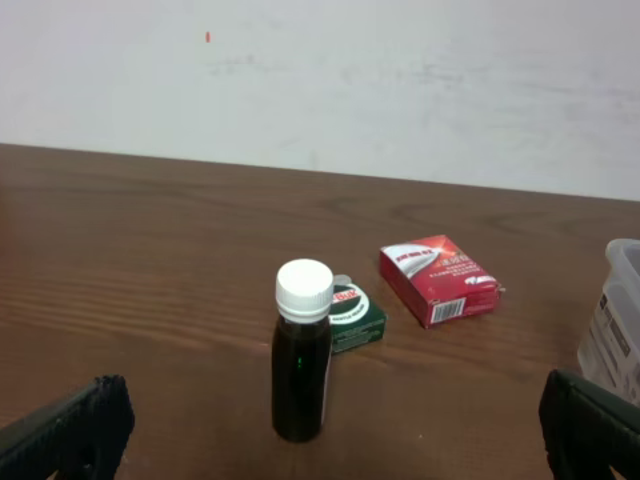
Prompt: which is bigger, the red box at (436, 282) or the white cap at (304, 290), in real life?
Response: red box

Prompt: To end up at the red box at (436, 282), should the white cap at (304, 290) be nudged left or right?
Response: right

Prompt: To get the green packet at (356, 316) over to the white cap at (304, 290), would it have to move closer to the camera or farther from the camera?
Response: closer

